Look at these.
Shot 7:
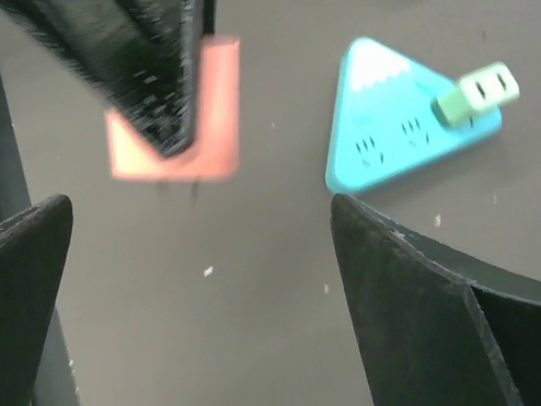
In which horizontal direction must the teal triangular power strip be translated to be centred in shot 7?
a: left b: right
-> a: left
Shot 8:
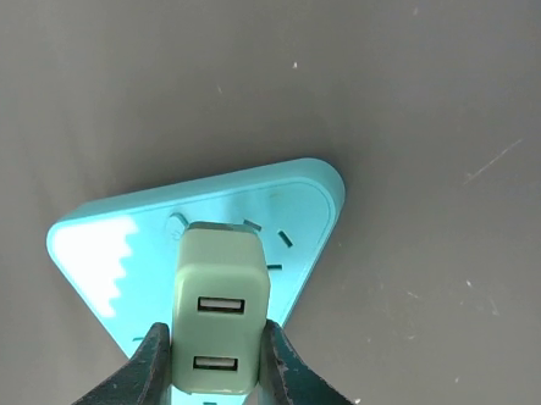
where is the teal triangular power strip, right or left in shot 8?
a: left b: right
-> a: left
